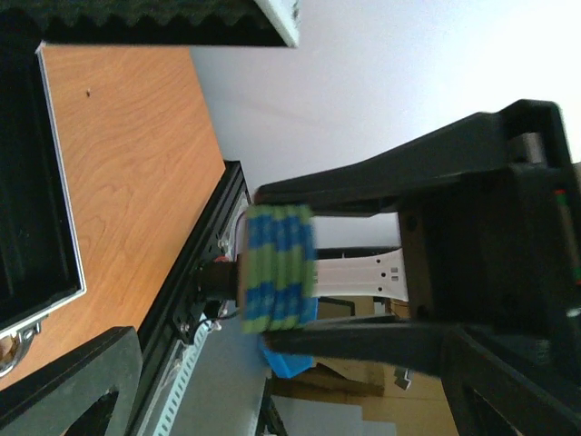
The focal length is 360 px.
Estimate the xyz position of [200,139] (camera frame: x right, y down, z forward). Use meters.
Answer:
(-0.152, -0.140, 0.619)

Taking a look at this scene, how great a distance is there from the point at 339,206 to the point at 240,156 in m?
0.69

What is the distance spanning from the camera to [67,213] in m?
0.30

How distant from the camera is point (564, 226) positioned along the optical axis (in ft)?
0.35

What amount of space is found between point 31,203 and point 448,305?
307 millimetres

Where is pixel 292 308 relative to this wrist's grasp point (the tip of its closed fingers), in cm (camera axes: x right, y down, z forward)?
(0.1, -1.1, 0.0)

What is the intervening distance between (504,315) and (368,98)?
2.027 ft

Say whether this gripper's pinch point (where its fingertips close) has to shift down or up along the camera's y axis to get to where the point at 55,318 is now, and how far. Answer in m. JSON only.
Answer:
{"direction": "down", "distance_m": 0.055}

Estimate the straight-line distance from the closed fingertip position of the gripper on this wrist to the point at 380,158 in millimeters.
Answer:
62

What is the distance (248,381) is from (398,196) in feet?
2.49

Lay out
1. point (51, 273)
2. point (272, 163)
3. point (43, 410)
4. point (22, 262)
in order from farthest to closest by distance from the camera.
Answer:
point (272, 163) → point (51, 273) → point (22, 262) → point (43, 410)

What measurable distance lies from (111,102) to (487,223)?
0.41 meters

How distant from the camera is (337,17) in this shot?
0.59 meters

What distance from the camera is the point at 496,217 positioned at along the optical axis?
0.12 m

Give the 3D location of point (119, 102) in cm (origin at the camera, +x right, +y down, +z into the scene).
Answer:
(-19.8, -13.9, 41.6)

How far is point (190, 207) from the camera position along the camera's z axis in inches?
22.66

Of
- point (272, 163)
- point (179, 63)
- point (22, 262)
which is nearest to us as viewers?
point (22, 262)

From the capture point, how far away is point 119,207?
410 mm

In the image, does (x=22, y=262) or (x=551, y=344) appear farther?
(x=22, y=262)

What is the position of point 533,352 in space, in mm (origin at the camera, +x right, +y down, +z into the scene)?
(73, 39, 104)

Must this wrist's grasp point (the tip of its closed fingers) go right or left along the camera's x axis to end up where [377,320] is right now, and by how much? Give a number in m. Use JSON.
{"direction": "right", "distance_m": 0.032}

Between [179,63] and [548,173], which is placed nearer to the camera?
[548,173]

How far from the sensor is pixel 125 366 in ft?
0.29

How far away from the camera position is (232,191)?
74.8 cm

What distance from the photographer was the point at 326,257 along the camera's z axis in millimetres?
933

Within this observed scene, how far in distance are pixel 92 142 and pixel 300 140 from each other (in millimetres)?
451

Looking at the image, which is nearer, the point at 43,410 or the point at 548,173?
the point at 43,410
